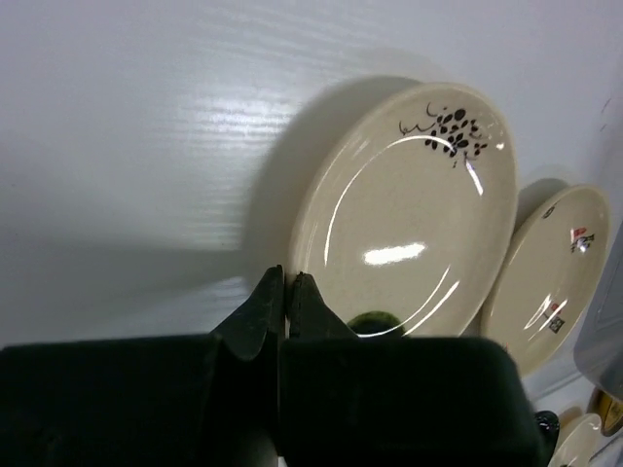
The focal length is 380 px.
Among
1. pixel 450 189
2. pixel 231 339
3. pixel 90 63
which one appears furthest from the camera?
pixel 450 189

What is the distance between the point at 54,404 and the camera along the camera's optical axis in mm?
31

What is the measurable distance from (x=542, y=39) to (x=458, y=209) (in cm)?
10.5

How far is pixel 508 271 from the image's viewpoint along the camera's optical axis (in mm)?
262

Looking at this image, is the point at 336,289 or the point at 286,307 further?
the point at 336,289

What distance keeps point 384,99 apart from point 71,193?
0.12 meters

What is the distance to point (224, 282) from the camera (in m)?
0.15

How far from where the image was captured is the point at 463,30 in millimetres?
176

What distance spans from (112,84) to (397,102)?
104mm

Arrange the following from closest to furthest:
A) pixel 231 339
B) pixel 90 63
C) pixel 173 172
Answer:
pixel 231 339 < pixel 90 63 < pixel 173 172

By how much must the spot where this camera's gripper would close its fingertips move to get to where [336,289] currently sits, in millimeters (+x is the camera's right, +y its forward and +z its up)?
(17, 28, -7)

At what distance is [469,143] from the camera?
18.9cm

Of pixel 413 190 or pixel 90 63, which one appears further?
pixel 413 190

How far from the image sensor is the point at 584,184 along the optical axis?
0.26m

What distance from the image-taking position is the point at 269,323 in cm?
9.2

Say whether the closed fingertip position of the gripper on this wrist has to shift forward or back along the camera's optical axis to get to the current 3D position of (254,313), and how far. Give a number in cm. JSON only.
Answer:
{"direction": "back", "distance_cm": 5.1}

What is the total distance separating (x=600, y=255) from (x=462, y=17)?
0.25 m

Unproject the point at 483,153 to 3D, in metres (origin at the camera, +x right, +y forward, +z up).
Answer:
(0.087, 0.196, 0.042)

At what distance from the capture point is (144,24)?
0.360 feet

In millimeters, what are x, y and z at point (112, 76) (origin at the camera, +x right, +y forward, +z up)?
(-59, 110, 46)

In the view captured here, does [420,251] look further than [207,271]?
Yes

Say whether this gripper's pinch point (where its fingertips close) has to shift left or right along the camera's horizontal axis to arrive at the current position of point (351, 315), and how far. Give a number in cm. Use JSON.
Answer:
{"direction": "right", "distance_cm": 2.5}

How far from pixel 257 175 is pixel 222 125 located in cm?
2.2

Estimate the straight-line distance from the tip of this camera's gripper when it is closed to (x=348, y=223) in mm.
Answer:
39

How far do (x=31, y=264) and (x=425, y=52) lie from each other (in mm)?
170

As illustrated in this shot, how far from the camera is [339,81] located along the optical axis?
0.489 feet

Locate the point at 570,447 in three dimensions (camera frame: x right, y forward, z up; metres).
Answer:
(0.310, 0.458, -0.258)
